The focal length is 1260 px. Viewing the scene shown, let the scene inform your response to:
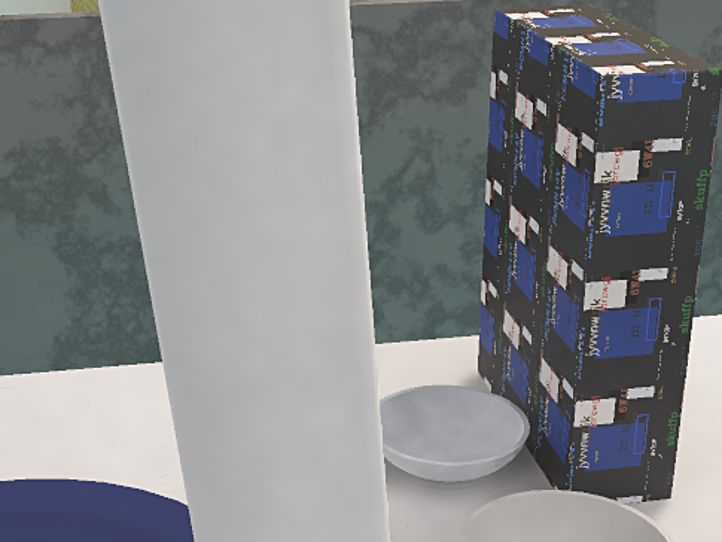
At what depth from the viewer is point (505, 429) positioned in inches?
27.89

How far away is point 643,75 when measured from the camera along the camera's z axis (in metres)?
0.572

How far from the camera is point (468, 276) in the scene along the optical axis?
3.746 feet

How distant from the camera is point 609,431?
641 millimetres

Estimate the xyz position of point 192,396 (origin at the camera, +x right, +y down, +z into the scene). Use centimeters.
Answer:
(-4.0, 3.0, 29.5)

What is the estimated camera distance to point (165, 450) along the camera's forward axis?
70.9 centimetres

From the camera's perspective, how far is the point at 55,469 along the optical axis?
2.261ft

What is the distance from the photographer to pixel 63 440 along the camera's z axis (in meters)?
0.719

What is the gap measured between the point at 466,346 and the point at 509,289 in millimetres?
121

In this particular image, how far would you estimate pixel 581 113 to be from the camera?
0.596 m

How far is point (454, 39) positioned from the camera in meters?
1.056

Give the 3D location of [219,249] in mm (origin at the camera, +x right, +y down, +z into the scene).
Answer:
(-30, -5, 270)

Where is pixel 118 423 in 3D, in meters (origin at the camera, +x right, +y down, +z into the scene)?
(-0.144, 0.090, 0.738)
